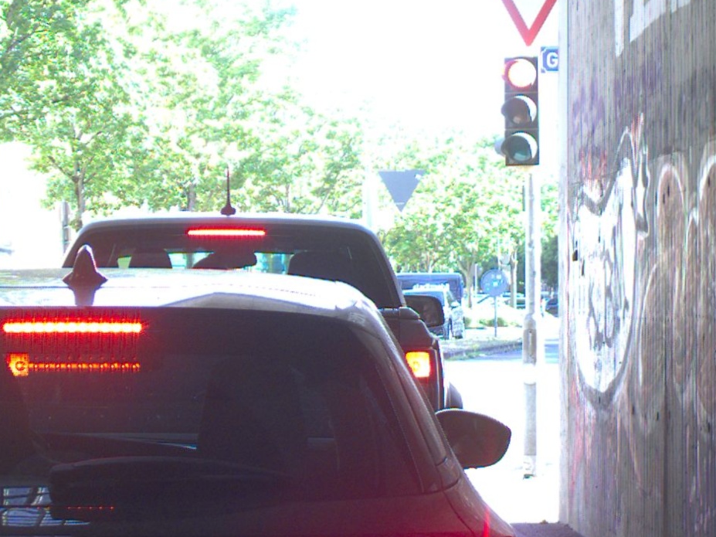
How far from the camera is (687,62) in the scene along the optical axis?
1195cm

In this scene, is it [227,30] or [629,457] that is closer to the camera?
[629,457]

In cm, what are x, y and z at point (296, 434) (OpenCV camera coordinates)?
(-11, 29, 457)

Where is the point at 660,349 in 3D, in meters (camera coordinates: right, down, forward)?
(1.46, 0.39, 12.76)

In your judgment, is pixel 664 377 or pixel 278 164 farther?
pixel 278 164

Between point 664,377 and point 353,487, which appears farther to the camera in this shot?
point 664,377

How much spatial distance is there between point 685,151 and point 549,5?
782cm

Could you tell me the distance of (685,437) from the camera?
12.0 meters

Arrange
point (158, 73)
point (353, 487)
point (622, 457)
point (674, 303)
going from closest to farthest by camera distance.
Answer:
1. point (353, 487)
2. point (674, 303)
3. point (622, 457)
4. point (158, 73)

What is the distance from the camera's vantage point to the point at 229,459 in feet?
15.3

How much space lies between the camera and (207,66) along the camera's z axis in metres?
66.1

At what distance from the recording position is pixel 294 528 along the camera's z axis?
443 centimetres

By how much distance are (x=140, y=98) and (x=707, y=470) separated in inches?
1952

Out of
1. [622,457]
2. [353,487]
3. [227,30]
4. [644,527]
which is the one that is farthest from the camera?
[227,30]

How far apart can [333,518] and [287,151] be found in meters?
73.8

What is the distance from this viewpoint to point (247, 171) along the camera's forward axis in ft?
260

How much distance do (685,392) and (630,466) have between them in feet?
6.12

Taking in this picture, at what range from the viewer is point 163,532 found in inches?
175

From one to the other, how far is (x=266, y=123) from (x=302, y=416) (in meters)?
74.3

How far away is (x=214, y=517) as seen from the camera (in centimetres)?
438

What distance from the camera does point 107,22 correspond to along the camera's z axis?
5609 cm

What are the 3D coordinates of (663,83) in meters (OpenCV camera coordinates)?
(1.47, -0.89, 12.80)

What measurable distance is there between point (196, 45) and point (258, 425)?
65128 millimetres
